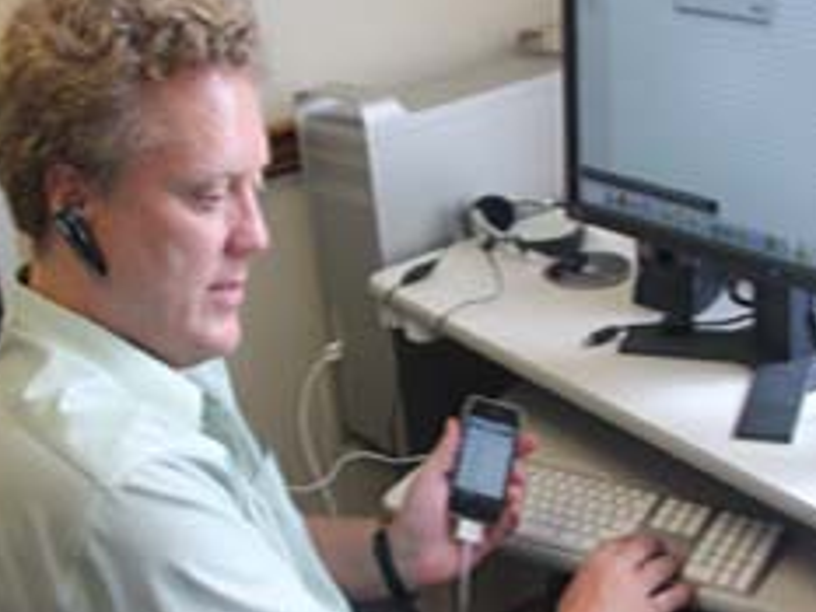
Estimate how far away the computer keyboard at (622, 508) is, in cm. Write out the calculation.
Opposite edges: (522, 504), (772, 564)
Actual span ≈ 24.5 cm
Span in the image = sqrt((772 - 522)^2 + (564 - 504)^2) = 257 px
Focal length ≈ 1600 px
Depth = focal length * actual span / span in the image = 1600 * 24.5 / 257 = 152.5 cm
